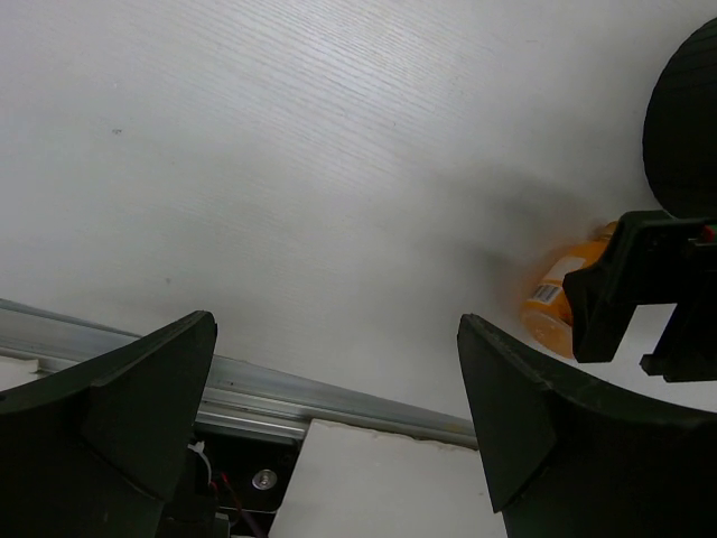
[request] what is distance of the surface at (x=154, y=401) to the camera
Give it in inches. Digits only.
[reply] 4.1
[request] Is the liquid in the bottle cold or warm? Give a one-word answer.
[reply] Unknown
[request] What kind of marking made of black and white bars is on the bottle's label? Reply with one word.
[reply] Barcode
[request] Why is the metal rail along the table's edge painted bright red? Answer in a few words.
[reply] It's silvery grey, not red.
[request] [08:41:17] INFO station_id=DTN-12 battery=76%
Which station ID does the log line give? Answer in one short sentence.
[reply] The station ID is DTN-12.
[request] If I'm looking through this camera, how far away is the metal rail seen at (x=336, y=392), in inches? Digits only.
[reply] 14.7
